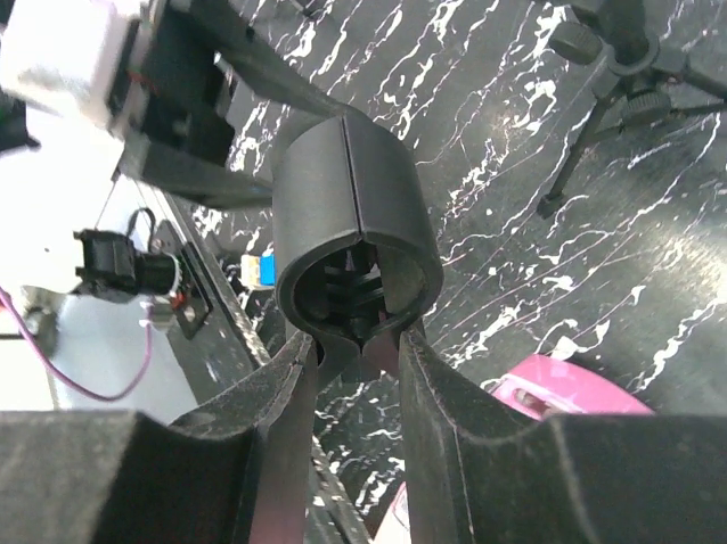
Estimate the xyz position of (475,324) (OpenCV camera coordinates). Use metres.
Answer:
(0.092, 0.044, 0.366)

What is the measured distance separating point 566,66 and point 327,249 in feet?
1.082

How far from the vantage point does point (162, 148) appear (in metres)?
0.231

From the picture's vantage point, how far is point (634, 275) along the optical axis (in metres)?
0.299

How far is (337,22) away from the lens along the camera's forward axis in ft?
1.639

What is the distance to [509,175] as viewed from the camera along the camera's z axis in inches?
14.15

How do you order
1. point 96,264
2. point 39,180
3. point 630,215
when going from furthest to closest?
point 39,180, point 96,264, point 630,215

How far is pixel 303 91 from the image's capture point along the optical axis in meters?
0.275

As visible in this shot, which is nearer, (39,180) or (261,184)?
(261,184)

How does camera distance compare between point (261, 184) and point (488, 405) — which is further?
point (261, 184)

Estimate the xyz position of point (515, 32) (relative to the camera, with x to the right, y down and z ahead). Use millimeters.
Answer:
(125, -197, 366)

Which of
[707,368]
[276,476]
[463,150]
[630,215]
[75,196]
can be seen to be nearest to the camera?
[276,476]

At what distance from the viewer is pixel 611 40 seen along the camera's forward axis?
199 millimetres

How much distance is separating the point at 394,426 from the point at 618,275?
0.741ft

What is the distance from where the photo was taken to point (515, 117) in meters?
0.361

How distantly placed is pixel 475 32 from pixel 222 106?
23.4 cm

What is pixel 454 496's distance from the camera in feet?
0.182

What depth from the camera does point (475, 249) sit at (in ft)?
1.221

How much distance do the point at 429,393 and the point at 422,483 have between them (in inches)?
0.68

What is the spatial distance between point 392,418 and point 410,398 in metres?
0.332

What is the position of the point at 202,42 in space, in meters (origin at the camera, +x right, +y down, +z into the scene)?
(-0.088, -0.125, 0.243)

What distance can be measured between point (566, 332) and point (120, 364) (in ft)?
2.398

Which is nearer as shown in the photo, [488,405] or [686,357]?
[488,405]
